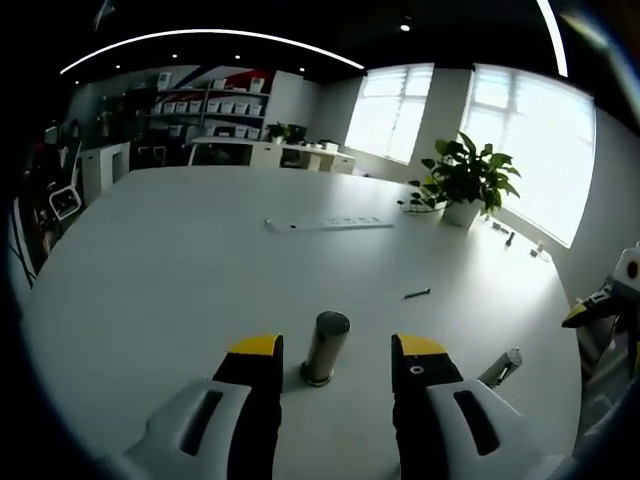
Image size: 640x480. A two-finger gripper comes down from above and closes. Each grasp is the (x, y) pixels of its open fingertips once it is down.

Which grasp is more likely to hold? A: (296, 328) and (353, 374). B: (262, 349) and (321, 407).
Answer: A

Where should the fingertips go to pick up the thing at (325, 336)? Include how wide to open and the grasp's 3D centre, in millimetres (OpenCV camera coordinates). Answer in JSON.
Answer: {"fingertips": [[287, 326], [362, 374]], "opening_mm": 60, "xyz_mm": [-6, 70, 126]}

